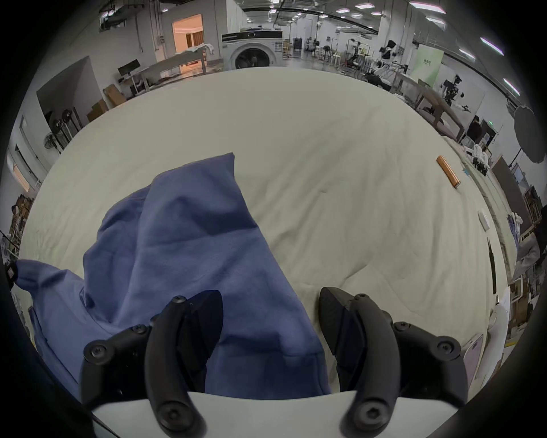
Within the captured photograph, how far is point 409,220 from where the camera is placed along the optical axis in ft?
0.437

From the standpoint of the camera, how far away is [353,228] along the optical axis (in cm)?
12.8

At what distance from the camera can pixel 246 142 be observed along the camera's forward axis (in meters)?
0.181

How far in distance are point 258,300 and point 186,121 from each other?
291 millimetres

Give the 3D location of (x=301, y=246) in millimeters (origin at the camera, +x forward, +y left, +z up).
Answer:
(125, -22, -21)

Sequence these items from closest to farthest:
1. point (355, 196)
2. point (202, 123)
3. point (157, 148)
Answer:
point (355, 196) < point (157, 148) < point (202, 123)

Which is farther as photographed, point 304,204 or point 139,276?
point 304,204

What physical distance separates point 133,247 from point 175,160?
0.397 ft

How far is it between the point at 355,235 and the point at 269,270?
0.264 feet

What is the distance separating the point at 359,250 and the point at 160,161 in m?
0.244

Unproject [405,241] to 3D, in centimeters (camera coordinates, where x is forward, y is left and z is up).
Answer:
(12.2, -12.8, -2.2)

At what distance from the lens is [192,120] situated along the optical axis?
0.713 ft

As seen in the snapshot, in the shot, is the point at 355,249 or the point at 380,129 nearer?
the point at 355,249

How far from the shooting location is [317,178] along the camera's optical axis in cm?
15.3

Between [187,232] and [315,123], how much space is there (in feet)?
0.735

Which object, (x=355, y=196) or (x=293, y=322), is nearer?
(x=293, y=322)

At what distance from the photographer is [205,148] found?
17.6 cm

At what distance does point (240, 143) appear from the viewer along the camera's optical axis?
0.590 feet

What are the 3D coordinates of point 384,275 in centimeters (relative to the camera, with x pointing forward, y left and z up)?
(10.9, -9.2, -4.6)

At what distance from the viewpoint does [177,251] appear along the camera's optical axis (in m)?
0.096

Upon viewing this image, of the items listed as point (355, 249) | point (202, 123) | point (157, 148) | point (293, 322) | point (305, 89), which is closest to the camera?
point (293, 322)

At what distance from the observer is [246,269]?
9.2cm

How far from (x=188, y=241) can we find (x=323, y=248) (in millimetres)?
101
